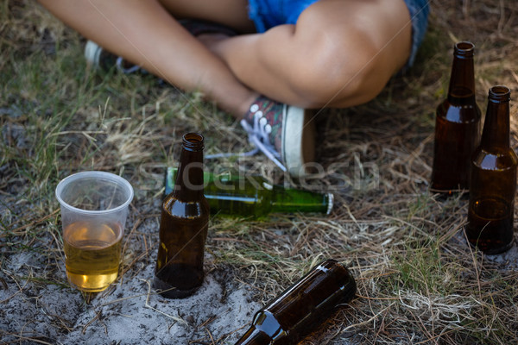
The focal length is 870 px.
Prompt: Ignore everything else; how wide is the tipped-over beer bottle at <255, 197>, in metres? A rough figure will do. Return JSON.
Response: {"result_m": 0.05}

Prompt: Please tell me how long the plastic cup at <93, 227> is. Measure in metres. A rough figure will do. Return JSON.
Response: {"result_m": 0.14}

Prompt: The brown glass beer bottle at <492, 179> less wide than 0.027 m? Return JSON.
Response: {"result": false}

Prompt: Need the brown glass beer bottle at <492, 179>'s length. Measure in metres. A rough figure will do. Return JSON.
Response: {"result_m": 0.20}

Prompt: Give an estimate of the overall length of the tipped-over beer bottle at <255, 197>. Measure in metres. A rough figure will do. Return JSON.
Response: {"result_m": 0.22}

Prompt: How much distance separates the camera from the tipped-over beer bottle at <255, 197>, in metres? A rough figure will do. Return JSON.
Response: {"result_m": 1.12}

